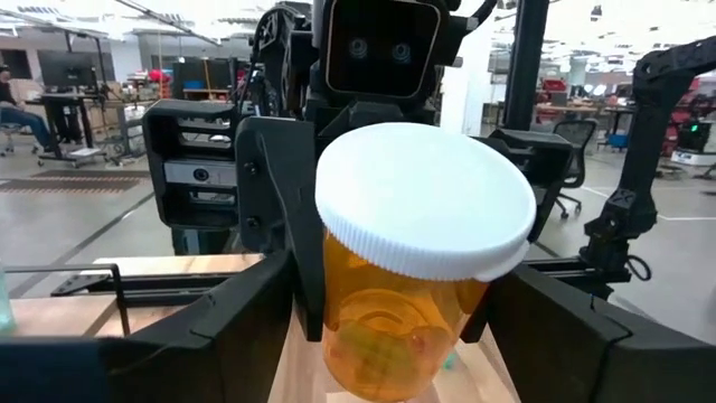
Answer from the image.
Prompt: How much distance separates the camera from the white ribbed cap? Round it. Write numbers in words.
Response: Seven centimetres.

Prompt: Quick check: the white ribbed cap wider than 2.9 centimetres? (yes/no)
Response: Yes.

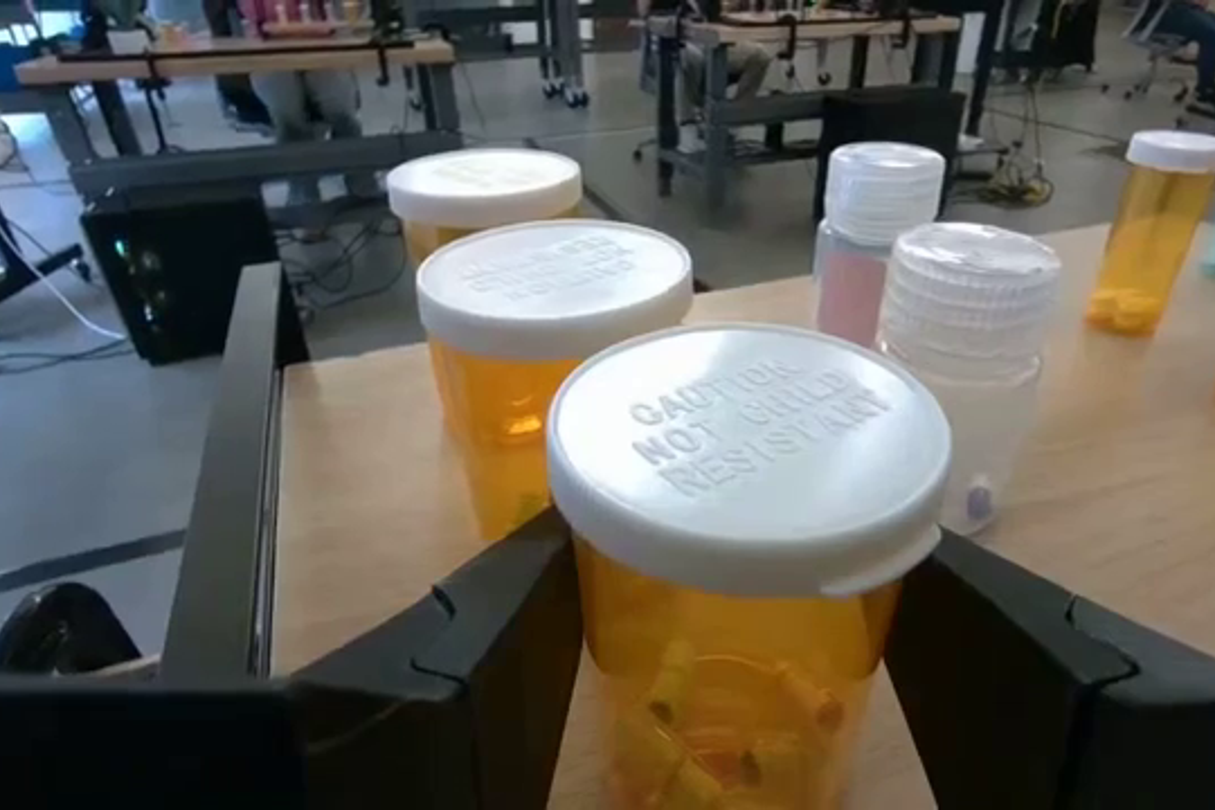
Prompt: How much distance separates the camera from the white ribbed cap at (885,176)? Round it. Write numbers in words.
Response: Twenty centimetres.

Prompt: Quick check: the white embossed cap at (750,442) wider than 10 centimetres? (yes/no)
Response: No.

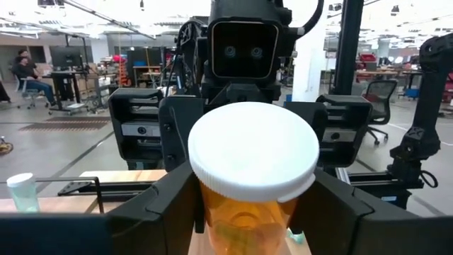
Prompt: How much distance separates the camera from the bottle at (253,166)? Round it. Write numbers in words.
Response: Seven centimetres.

